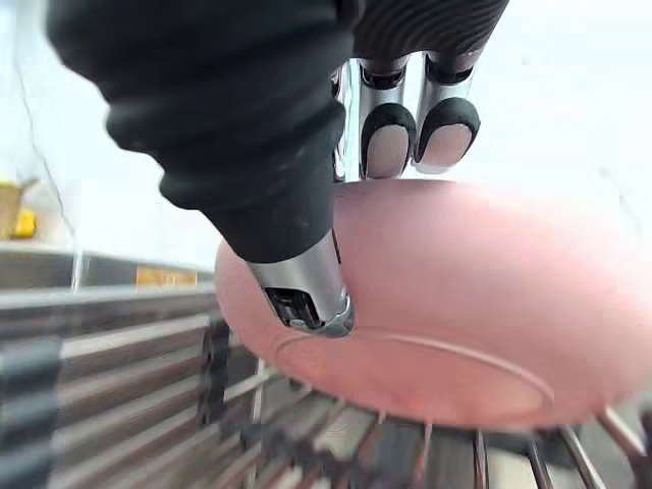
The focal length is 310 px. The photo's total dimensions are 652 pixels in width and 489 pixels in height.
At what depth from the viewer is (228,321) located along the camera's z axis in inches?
6.12

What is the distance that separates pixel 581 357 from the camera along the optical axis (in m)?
0.09

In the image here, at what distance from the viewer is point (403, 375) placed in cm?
12.5

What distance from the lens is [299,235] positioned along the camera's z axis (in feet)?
0.21

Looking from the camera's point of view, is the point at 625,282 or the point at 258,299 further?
the point at 258,299

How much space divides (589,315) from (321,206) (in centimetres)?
9.1

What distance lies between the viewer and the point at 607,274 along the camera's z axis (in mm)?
88

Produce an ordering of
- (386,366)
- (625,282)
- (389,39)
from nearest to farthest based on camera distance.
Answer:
(389,39), (625,282), (386,366)

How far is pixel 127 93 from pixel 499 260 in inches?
3.82

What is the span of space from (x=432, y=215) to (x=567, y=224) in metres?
0.04

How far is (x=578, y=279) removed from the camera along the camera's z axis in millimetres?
89

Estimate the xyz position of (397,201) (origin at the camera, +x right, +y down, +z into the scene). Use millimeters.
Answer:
(26, -18, 101)

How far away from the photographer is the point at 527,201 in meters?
0.09

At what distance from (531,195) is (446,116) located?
0.04 metres

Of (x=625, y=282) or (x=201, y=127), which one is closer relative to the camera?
(x=201, y=127)

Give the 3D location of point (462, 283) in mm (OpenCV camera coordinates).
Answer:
(44, 8, 93)

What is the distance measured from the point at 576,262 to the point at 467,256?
1.20 inches

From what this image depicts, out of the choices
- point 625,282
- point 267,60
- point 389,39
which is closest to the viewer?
point 267,60

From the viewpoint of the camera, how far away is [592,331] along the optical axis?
3.70 inches

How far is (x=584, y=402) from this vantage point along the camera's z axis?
90 millimetres

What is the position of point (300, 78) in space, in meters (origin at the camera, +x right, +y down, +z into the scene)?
(-0.003, -0.028, 0.049)

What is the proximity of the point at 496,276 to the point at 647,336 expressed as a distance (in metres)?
0.05

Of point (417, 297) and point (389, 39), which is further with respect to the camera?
point (417, 297)
